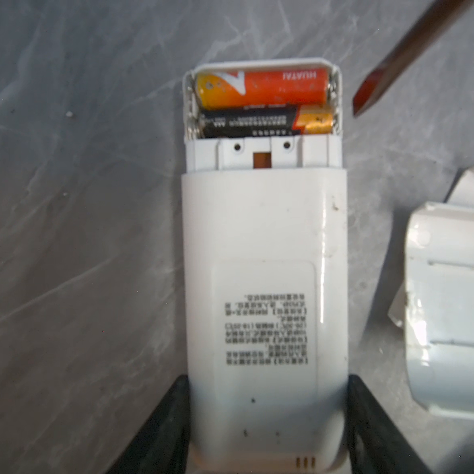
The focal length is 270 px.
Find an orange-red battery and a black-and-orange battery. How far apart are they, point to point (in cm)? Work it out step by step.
Orange-red battery: at (298, 86), depth ≈ 8.6 cm
Black-and-orange battery: at (288, 119), depth ≈ 8.7 cm
Difference in the image plane ≈ 1.0 cm
Depth difference = 8.7 - 8.6 = 0.1 cm
Distance = sqrt(difference in the image plane^2 + depth difference^2) = sqrt(1.0^2 + 0.1^2) = 1.0 cm
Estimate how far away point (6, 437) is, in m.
0.117
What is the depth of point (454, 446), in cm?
9.8
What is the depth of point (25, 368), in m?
0.114
